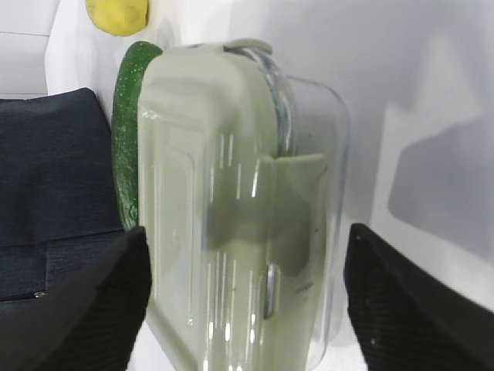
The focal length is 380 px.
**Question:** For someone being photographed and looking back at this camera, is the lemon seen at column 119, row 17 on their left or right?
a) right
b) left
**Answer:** a

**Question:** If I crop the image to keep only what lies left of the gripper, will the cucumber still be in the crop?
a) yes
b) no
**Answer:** a

